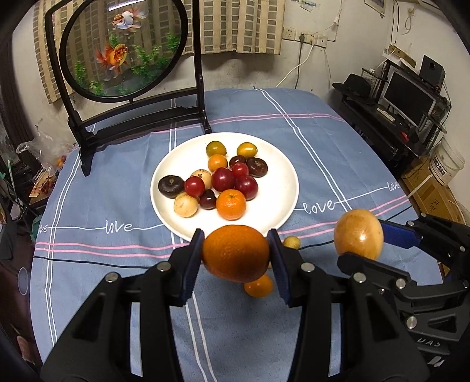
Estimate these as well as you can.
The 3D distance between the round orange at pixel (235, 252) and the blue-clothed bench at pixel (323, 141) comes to 0.412 m.
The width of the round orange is 0.041 m.
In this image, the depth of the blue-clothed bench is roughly 0.407 m.
